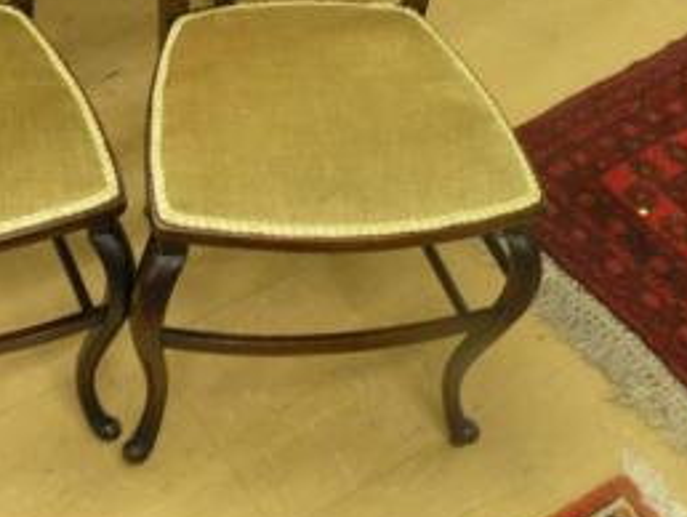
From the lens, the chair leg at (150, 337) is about 6.3 ft away.
